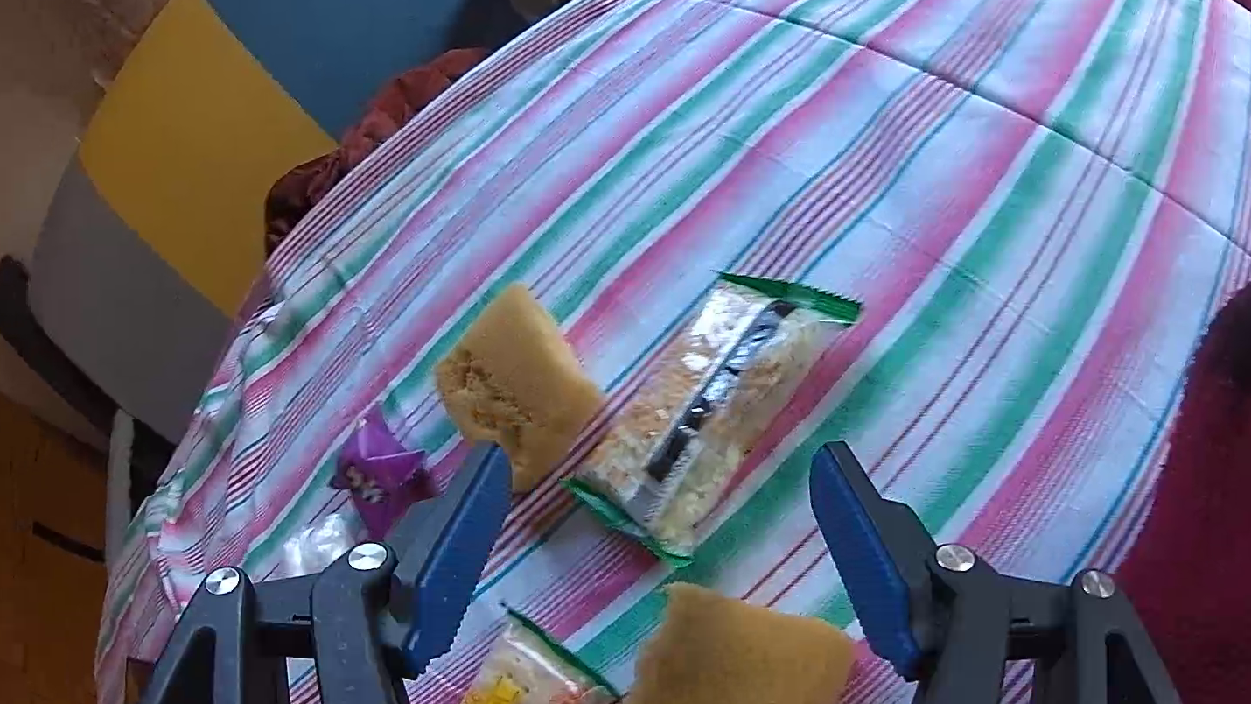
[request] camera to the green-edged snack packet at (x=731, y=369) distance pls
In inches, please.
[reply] 6.9
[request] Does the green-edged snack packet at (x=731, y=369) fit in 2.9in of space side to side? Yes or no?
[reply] yes
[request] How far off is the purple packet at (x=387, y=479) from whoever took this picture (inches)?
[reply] 8.6
